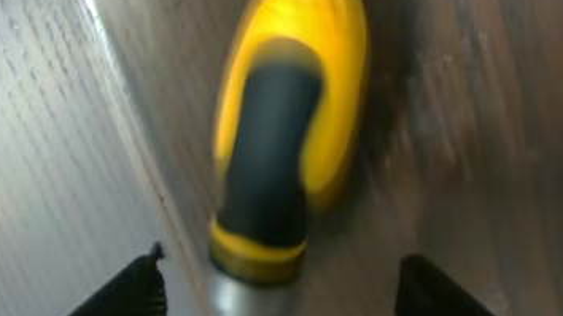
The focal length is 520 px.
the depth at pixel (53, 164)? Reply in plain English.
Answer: Pixel (53, 164) has a depth from the camera of 15.4 centimeters.
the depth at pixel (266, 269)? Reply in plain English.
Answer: Pixel (266, 269) has a depth from the camera of 12.3 centimeters.
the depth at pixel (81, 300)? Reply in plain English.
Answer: Pixel (81, 300) has a depth from the camera of 16.8 centimeters.
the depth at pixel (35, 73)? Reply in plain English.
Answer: Pixel (35, 73) has a depth from the camera of 14.6 centimeters.
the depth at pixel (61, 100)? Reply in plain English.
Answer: Pixel (61, 100) has a depth from the camera of 14.8 centimeters.
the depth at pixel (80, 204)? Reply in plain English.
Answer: Pixel (80, 204) has a depth from the camera of 15.8 centimeters.
